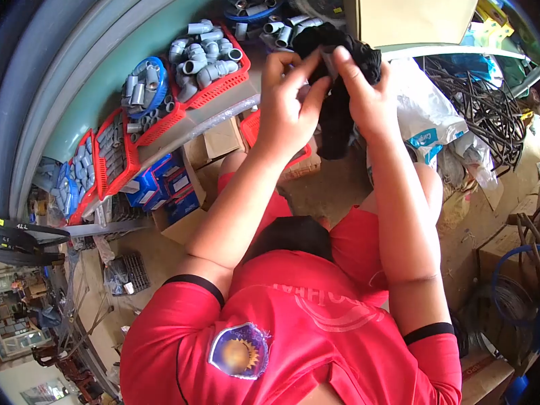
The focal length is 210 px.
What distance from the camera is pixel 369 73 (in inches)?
6.96

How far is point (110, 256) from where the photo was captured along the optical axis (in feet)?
3.857

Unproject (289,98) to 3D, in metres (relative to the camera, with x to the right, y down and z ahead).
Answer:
(0.023, -0.119, 0.216)

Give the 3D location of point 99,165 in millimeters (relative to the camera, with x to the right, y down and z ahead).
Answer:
(-593, -135, 535)

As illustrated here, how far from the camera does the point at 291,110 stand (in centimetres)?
22.3

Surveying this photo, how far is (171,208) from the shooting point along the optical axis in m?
1.051

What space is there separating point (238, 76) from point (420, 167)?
435mm

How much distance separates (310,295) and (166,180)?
2.943 feet

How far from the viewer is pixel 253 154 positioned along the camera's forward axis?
276mm

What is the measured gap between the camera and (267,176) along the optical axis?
279 mm

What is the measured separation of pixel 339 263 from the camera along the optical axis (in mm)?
404

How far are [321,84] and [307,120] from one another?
4.9cm

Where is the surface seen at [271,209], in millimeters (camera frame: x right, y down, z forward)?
(4, 20, 578)

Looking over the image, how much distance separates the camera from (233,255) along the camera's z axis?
338mm

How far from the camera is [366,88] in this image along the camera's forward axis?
18.3 cm
